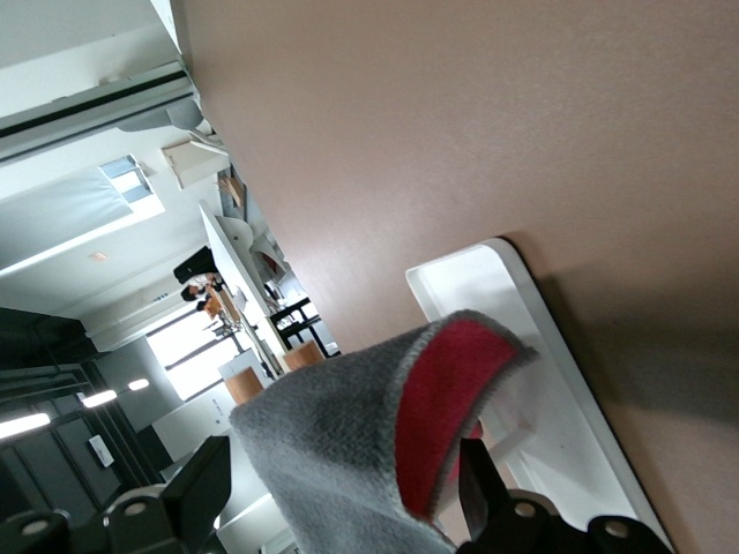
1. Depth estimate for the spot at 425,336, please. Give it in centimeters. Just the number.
14.1
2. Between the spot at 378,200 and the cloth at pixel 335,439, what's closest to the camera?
cloth at pixel 335,439
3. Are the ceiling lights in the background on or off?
The ceiling lights are on.
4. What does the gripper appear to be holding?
It appears to be holding a grey and red cloth between its black fingers.
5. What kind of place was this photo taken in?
It was taken indoors in a large room with tables, chairs and windows.
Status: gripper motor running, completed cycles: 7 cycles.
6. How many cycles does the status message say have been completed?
The status message says 7 cycles have been completed.
